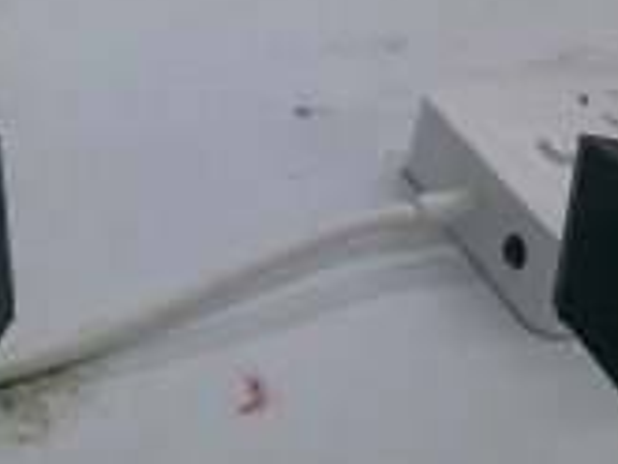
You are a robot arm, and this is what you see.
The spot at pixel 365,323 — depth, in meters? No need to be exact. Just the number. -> 0.22
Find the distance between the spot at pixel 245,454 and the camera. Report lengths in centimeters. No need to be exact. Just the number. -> 18
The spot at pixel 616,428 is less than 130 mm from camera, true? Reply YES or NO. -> NO
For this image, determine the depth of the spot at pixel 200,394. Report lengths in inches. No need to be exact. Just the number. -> 8
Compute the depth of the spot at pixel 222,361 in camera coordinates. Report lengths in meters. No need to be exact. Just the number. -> 0.20
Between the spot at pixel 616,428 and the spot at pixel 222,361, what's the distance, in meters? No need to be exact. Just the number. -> 0.09
